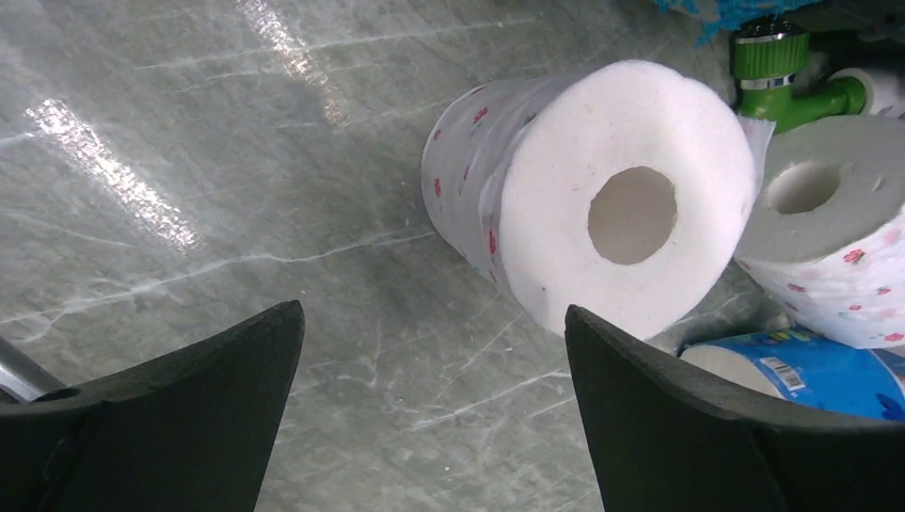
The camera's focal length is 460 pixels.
Is the white paper towel roll @ (821,248) located at the right of the gripper, in this picture? Answer yes or no.
yes
